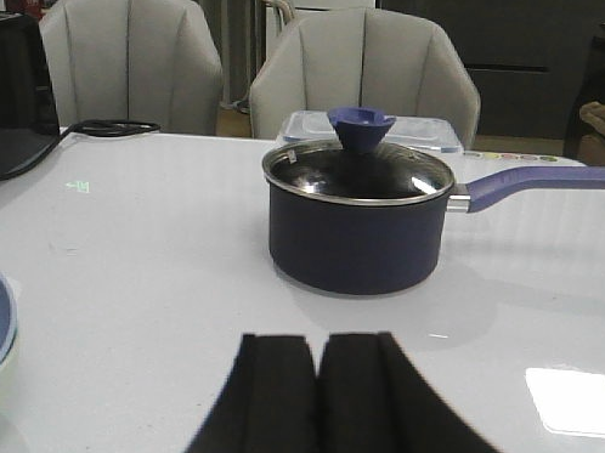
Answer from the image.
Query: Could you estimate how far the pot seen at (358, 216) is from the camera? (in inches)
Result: 18.4 in or so.
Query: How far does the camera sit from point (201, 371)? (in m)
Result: 0.410 m from the camera.
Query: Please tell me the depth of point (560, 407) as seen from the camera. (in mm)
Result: Roughly 395 mm from the viewpoint.
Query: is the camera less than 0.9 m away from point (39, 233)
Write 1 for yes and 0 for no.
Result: 1
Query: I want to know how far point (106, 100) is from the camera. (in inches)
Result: Its depth is about 60.8 in.
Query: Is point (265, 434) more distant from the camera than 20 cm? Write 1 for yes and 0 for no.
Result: 0
